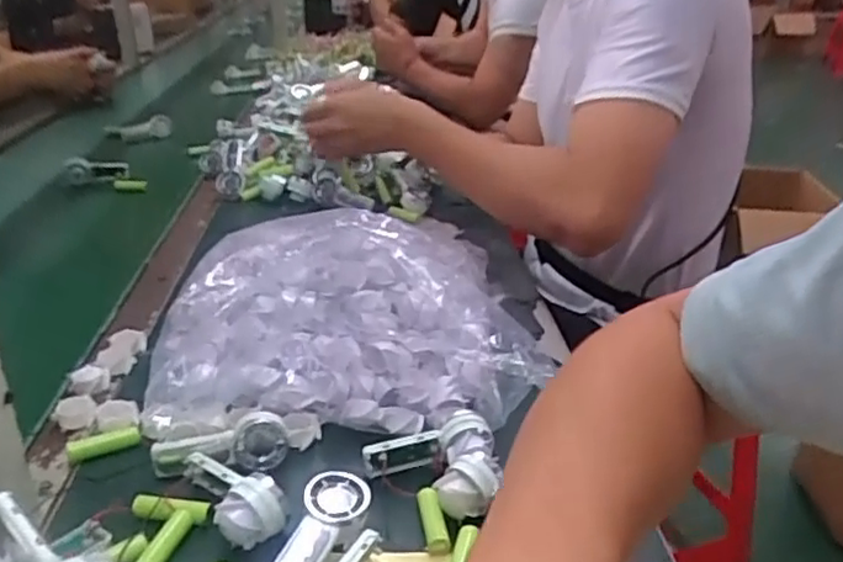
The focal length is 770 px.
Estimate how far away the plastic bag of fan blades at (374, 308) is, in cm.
65.3
